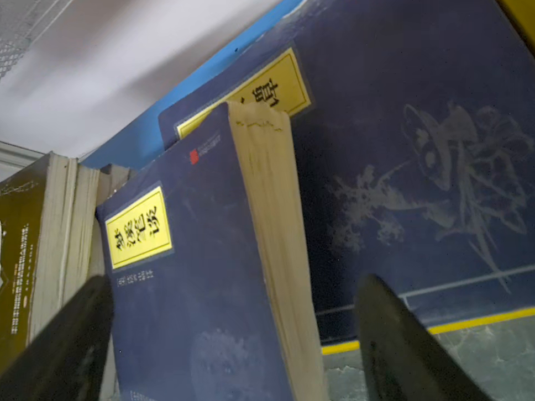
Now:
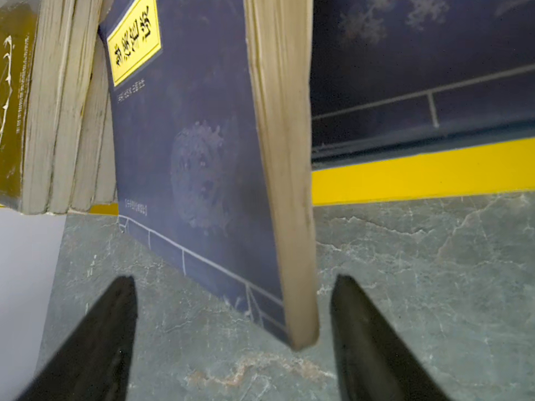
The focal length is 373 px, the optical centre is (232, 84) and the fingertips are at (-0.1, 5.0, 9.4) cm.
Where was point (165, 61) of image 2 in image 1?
[177, 261]
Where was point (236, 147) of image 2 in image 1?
[262, 363]
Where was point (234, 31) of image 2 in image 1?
[251, 266]
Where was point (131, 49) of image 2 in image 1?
[136, 239]
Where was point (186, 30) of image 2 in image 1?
[200, 244]
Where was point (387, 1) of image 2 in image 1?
[360, 219]
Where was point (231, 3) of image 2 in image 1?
[247, 243]
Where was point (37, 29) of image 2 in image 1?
[40, 224]
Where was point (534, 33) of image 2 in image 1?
[462, 256]
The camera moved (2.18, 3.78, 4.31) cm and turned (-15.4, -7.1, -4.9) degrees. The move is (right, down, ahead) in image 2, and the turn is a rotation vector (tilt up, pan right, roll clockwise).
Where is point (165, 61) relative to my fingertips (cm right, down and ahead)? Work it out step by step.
Same point in image 1: (177, 261)
Lens distortion: small, but non-square pixels can throw off triangulation
Estimated depth: about 16.1 cm
Right of the camera = (x - centre x) * depth / focal length = (165 - 232) * 16.1 / 373 = -2.9 cm
Down from the camera = (y - centre y) * depth / focal length = (61 - 84) * 16.1 / 373 = -1.0 cm
From the fingertips = (right, down, depth) - fingertips = (-2.9, -1.0, 16.1) - (-0.1, 5.0, 9.4) = (-2.8, -6.0, 6.7) cm
Is that point where the fingertips would close? no
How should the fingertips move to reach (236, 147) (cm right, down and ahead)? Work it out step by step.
Same point in image 1: (262, 363)
Lens distortion: small, but non-square pixels can throw off triangulation
Estimated depth: about 10.6 cm
Right of the camera = (x - centre x) * depth / focal length = (236 - 232) * 10.6 / 373 = 0.1 cm
Down from the camera = (y - centre y) * depth / focal length = (147 - 84) * 10.6 / 373 = 1.8 cm
From the fingertips = (right, down, depth) - fingertips = (0.1, 1.8, 10.6) - (-0.1, 5.0, 9.4) = (0.2, -3.2, 1.2) cm
Is that point where the fingertips would close? no
